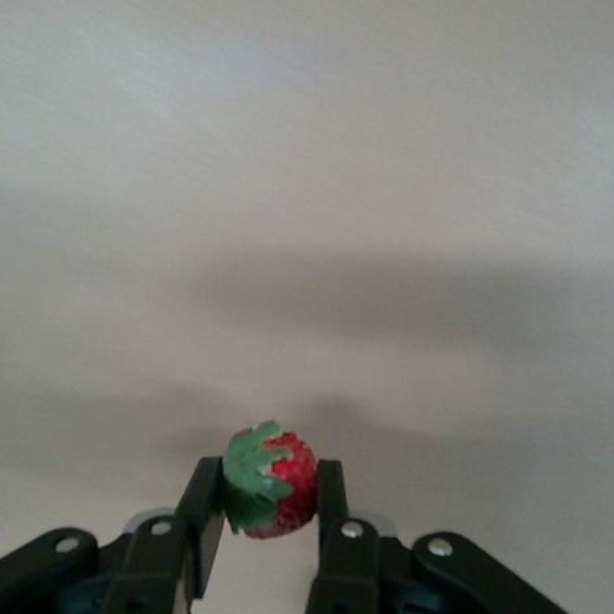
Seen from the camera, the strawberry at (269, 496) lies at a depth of 13.8 centimetres.
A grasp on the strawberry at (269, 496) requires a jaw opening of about 2.6 centimetres.
